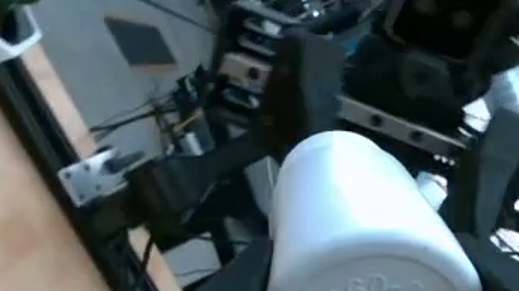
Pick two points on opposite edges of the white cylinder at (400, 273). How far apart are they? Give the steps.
Real span ≈ 3.5 cm
Edges: (270, 273), (476, 273)
Span in the image = 476 - 270 = 206 px
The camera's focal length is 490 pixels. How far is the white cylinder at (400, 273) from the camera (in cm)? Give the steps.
Depth = focal length * real span / span in the image = 490 * 3.5 / 206 = 8.3 cm
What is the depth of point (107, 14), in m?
3.95
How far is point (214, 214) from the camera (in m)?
1.06
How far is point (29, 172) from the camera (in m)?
0.58
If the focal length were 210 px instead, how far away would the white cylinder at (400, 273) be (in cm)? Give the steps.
Depth = focal length * real span / span in the image = 210 * 3.5 / 206 = 3.6 cm
